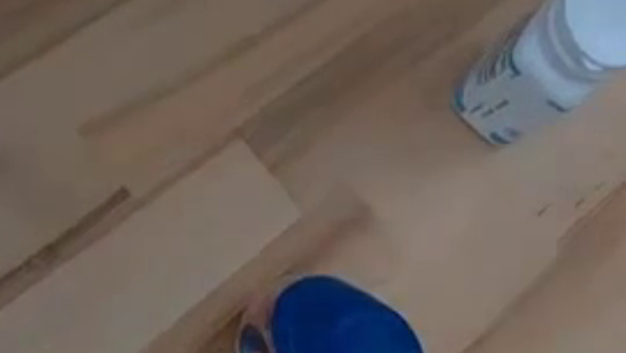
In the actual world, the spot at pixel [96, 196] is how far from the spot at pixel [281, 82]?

3.6 in.

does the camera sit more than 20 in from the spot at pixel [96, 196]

No.

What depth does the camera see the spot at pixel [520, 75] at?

12.1 in.

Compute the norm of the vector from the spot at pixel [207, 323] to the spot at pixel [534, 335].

6.0 in.

